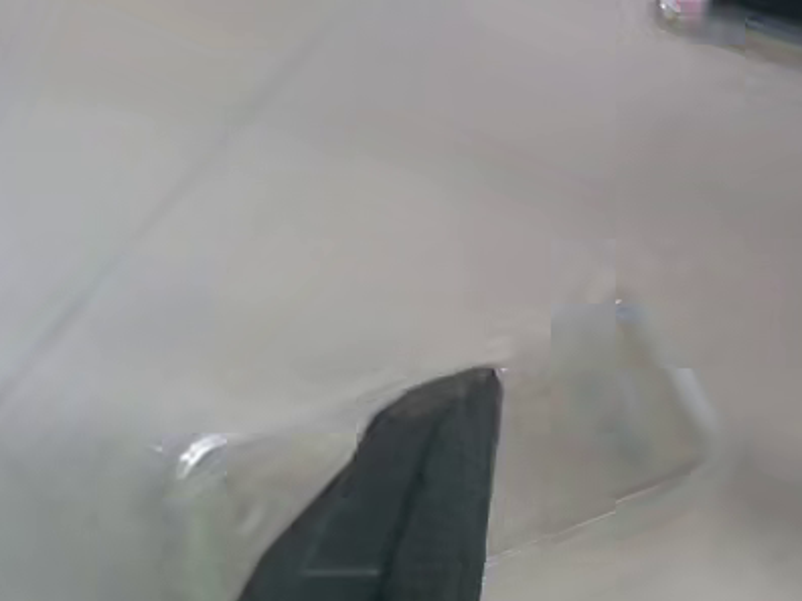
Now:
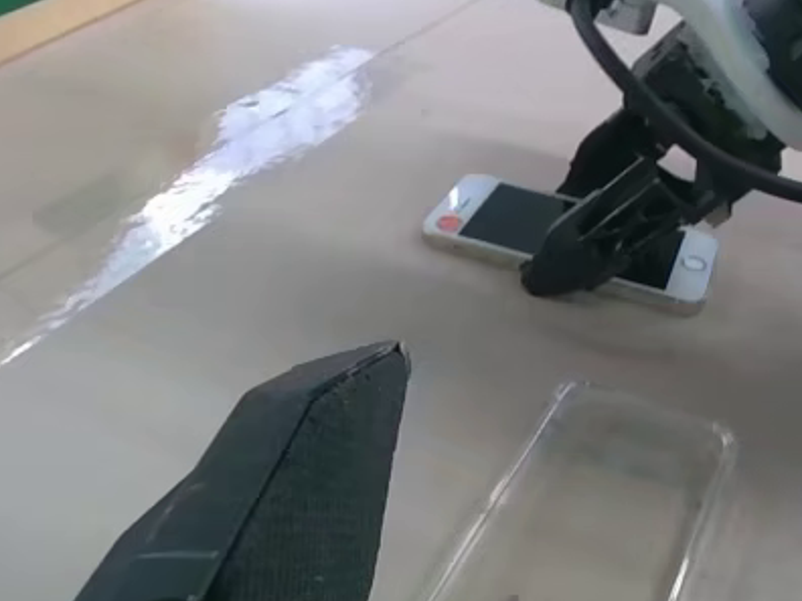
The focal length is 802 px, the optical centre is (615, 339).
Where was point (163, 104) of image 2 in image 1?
out of view
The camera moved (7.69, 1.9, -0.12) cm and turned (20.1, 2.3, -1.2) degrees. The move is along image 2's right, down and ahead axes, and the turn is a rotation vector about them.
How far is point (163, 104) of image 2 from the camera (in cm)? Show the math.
Match in image 1: out of view, so can't triangulate
Depth ≈ 38.7 cm
